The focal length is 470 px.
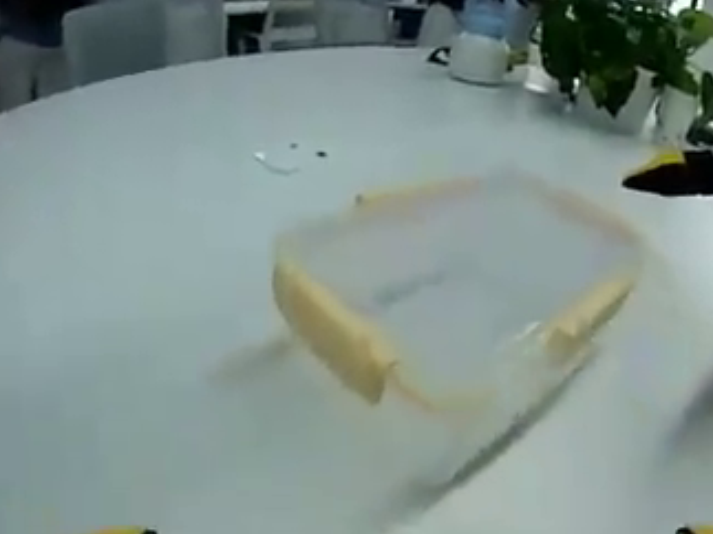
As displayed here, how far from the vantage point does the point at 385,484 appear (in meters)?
0.177

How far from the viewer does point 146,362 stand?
0.735 ft

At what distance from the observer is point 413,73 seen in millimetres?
858

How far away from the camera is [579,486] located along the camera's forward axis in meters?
0.173

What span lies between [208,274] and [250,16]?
3.098 meters

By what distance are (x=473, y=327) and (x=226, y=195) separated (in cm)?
23.1

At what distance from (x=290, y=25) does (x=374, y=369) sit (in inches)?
113.91

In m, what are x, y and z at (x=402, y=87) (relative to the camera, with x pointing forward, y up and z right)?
(0.742, 0.302, 0.068)

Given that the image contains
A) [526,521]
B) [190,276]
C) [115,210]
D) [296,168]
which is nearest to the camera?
[526,521]

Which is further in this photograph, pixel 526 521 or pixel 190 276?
pixel 190 276

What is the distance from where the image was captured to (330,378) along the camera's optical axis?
224 millimetres

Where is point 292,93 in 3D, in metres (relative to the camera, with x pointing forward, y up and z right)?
(0.653, 0.254, -0.100)

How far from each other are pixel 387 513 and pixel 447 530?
25mm

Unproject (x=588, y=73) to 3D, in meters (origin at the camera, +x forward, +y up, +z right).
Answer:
(0.680, 0.342, 0.376)

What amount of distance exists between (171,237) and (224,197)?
67 mm

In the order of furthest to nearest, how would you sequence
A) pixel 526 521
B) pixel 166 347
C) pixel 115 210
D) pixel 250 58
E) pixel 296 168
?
pixel 250 58 > pixel 296 168 > pixel 115 210 > pixel 166 347 > pixel 526 521

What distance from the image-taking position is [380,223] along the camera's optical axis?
21.9 centimetres

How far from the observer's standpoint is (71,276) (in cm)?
28.0

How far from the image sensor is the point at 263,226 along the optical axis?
338 mm

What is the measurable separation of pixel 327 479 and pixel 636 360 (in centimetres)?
19.6

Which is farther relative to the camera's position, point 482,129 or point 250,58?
point 250,58

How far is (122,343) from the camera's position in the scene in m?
0.234
